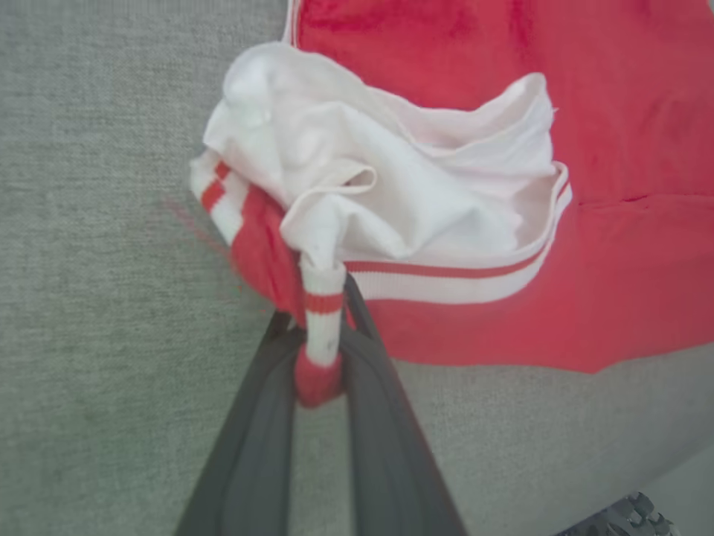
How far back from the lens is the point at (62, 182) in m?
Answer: Close to 0.104 m.
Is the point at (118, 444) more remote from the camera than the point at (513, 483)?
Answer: No
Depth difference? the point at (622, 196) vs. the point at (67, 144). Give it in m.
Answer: It's 0.093 m deeper.
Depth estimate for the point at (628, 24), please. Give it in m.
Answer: About 0.220 m from the camera.
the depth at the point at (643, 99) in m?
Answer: It's about 0.213 m away.
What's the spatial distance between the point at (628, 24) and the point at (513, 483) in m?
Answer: I'd say 0.269 m.
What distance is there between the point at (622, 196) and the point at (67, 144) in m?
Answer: Approximately 0.248 m.
